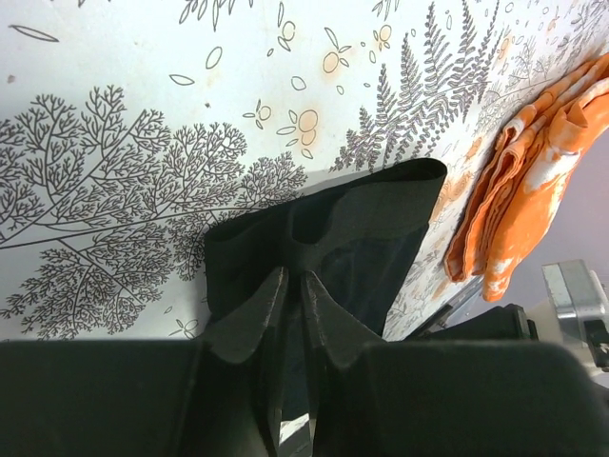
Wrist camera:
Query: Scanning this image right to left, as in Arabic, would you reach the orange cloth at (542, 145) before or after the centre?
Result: Before
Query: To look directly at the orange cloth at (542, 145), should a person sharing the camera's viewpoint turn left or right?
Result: Right
